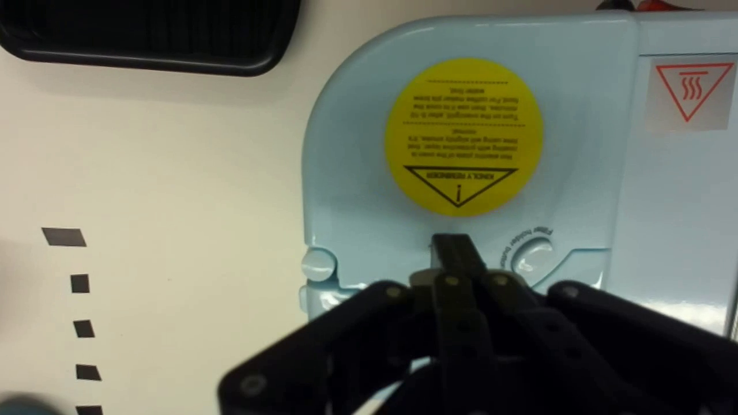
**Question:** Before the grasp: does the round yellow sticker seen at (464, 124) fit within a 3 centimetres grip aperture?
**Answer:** no

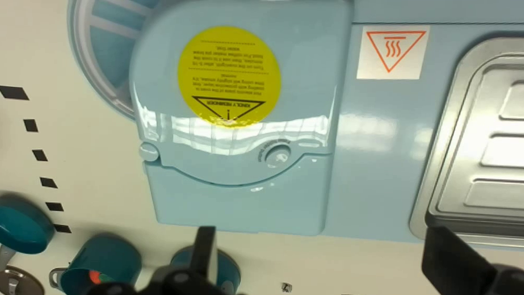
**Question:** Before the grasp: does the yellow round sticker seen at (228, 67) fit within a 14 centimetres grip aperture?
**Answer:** yes

